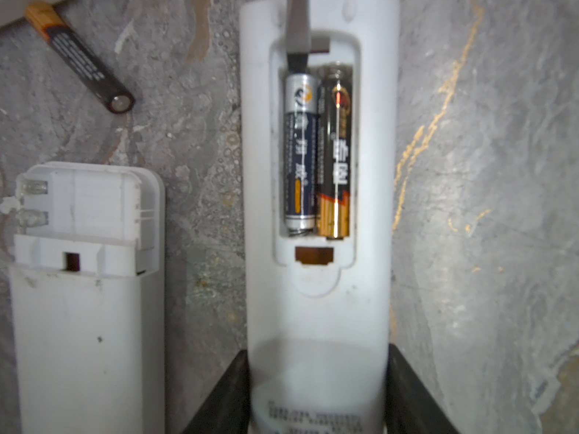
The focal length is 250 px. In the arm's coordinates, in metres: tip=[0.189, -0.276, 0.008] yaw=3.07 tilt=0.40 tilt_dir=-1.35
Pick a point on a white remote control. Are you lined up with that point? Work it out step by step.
White remote control: at (318, 299)
Going straight down, the gripper lands at: (313, 363)
Offset right in the image ≈ 0.003 m
Offset up in the image ≈ 0.029 m
Image right, in the arm's axes = (cos(yaw), sin(yaw)) = (cos(3.07), sin(3.07)) = (-0.997, 0.072)
Image up, in the arm's axes = (-sin(yaw), cos(yaw)) = (-0.072, -0.997)
Move = offset right * image right + offset up * image up = 0.003 * (-0.997, 0.072) + 0.029 * (-0.072, -0.997) = (-0.005, -0.029) m
New position = tip + move = (0.189, -0.276) + (-0.005, -0.029) = (0.184, -0.305) m
Distance to move = sqrt((-0.005)^2 + (-0.029)^2) = 0.029 m
Lined up (within 0.02 m)? 0.029 >= 0.02, so no
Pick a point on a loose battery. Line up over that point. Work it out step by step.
Loose battery: at (84, 61)
Going straight down, the gripper lands at: (313, 363)
Offset right in the image ≈ -0.082 m
Offset up in the image ≈ 0.104 m
Image right, in the arm's axes = (cos(yaw), sin(yaw)) = (cos(3.07), sin(3.07)) = (-0.997, 0.072)
Image up, in the arm's axes = (-sin(yaw), cos(yaw)) = (-0.072, -0.997)
Move = offset right * image right + offset up * image up = -0.082 * (-0.997, 0.072) + 0.104 * (-0.072, -0.997) = (0.074, -0.110) m
New position = tip + move = (0.189, -0.276) + (0.074, -0.110) = (0.263, -0.386) m
Distance to move = sqrt(0.074^2 + (-0.110)^2) = 0.133 m
Lined up before the move (within 0.02 m)? 0.133 >= 0.02, so no
